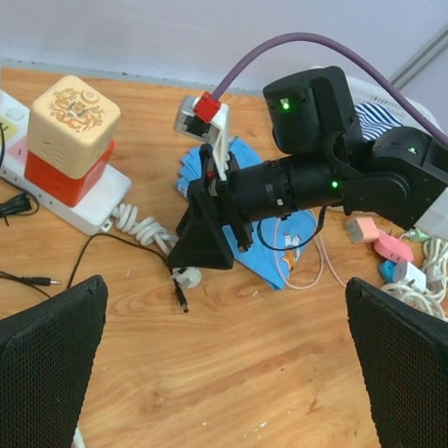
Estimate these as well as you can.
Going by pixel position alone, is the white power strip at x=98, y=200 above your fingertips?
Yes.
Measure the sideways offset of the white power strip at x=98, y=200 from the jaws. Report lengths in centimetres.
Around 14.0 cm left.
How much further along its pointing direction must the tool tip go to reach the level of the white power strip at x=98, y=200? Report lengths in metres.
It's 0.218 m.
